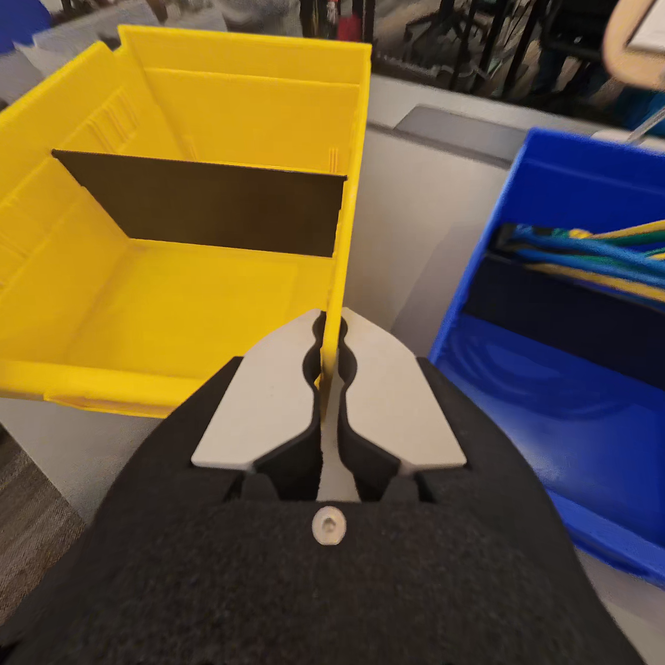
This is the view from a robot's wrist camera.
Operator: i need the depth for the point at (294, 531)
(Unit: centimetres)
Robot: Maybe 4.8 cm.
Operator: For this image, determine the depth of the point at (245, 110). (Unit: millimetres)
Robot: Somewhere near 262 mm.
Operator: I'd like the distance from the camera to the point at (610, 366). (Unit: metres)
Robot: That's 0.241 m.
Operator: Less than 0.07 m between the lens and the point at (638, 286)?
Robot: no
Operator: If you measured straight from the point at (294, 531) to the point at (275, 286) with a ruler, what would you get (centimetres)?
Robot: ~19.8 cm
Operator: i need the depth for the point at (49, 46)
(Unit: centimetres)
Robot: Maybe 50.0 cm.
